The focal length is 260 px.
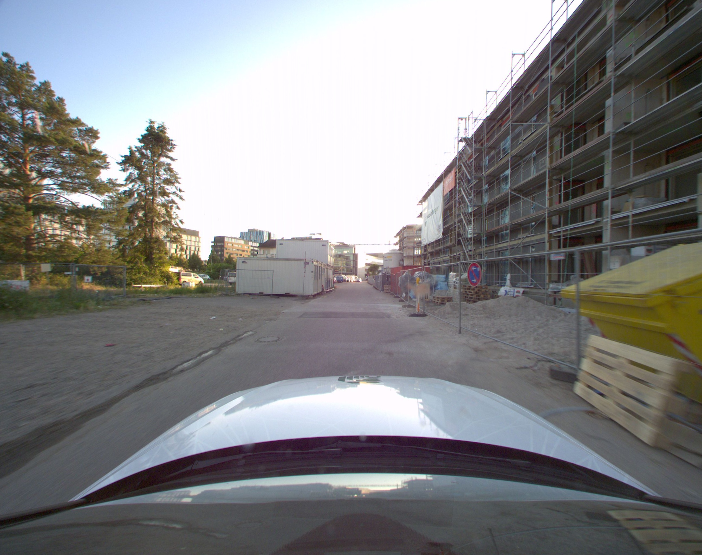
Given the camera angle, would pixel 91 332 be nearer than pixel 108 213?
Yes

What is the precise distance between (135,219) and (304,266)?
26.6 metres

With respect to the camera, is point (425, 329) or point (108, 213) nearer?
point (425, 329)

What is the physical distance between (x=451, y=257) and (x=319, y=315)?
2165 cm

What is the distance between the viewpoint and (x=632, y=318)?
330 cm

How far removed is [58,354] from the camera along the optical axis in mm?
4859

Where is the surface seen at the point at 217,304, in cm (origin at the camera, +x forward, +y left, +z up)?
(1361, 720, -146)

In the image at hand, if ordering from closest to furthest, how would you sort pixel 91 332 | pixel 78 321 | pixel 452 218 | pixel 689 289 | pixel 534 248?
pixel 689 289 < pixel 91 332 < pixel 78 321 < pixel 534 248 < pixel 452 218

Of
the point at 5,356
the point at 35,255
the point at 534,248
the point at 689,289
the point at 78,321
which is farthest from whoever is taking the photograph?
the point at 35,255

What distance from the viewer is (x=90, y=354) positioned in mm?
4956

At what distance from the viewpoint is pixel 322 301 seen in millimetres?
17975

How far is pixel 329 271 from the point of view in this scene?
31.8m

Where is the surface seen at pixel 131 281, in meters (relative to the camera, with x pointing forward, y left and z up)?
(25.04, 21.43, -0.50)

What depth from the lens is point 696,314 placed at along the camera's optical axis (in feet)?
9.39

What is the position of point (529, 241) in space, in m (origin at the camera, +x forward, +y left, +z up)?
(15.23, -10.09, 1.98)

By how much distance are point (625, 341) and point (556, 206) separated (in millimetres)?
10665

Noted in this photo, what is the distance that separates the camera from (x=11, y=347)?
5.14 meters

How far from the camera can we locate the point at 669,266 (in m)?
3.25

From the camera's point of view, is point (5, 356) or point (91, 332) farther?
point (91, 332)

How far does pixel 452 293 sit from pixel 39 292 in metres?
18.1

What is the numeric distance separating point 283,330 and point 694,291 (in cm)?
769

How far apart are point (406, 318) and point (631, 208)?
8.89 meters

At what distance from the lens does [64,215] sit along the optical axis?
19.7 m
